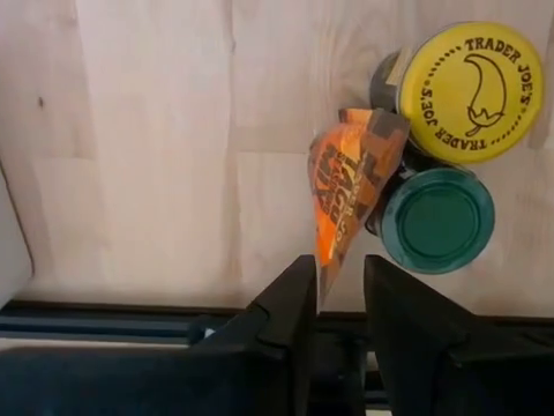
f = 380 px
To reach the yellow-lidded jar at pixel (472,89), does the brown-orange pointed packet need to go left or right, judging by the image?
right
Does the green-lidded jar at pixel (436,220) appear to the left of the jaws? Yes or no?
no
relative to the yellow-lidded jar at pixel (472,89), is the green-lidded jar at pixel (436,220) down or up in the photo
down
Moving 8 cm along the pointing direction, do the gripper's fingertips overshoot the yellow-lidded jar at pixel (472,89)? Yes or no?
yes
